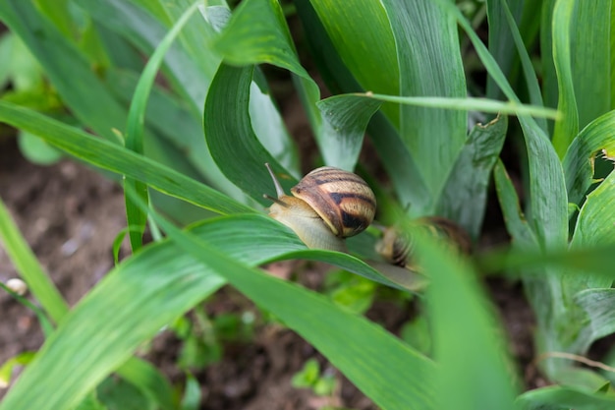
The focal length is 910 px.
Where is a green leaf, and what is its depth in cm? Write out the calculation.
Location: (243, 139)
Edges: (220, 65), (262, 204)
Span in pixels = √((262 − 220)² + (204 − 65)²) = 145 px
Actual span ≈ 5.6 cm
Distance from the camera = focal length × actual span ÷ span in pixels = 910 × 5.6 ÷ 145 = 35.1 cm
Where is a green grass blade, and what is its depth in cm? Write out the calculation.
Location: (472, 105)
Edges: (365, 95), (558, 113)
Span in pixels = √((558 − 365)² + (113 − 95)²) = 194 px
Actual span ≈ 6.0 cm
Distance from the camera = focal length × actual span ÷ span in pixels = 910 × 6.0 ÷ 194 = 28.1 cm
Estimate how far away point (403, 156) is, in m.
0.419
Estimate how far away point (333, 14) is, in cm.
35.3
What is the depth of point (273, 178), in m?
0.381
